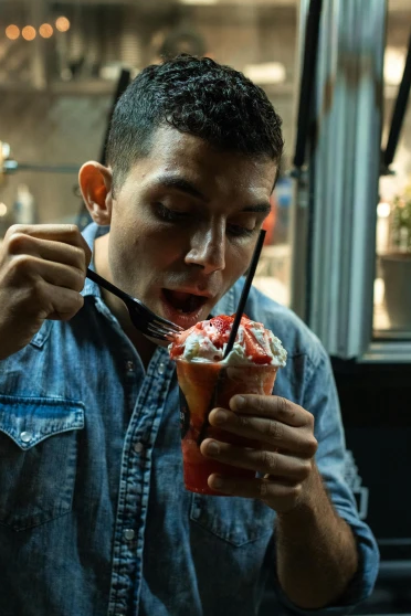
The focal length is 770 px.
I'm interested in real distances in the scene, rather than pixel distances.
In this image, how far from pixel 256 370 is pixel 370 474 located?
161 cm

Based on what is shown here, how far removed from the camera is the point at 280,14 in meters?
4.59

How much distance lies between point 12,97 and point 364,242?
10.0ft

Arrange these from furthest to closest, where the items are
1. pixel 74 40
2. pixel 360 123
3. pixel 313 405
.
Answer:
pixel 74 40 > pixel 360 123 > pixel 313 405

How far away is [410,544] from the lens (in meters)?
2.57

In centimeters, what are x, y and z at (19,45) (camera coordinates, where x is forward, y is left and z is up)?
(472, 113, 159)

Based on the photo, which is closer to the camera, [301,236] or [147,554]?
[147,554]

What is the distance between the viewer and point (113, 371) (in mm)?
1422

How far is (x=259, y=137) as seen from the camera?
48.4 inches

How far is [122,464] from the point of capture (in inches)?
54.7

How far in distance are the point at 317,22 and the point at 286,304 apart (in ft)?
3.49

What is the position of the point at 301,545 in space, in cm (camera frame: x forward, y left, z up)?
(131, -16, -41)

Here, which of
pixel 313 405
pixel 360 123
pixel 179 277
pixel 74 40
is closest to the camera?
pixel 179 277

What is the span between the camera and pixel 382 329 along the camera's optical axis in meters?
2.54

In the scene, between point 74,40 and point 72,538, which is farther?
point 74,40

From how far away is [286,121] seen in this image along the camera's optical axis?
4391 millimetres

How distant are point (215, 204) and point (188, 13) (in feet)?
12.3

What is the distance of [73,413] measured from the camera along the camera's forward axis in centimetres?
138

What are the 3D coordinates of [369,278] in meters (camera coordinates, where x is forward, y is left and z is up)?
(2.42, -0.51, 0.09)

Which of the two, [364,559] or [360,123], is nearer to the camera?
[364,559]

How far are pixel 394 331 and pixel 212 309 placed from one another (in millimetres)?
1284

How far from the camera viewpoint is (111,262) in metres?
1.32

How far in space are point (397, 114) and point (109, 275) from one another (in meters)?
1.26
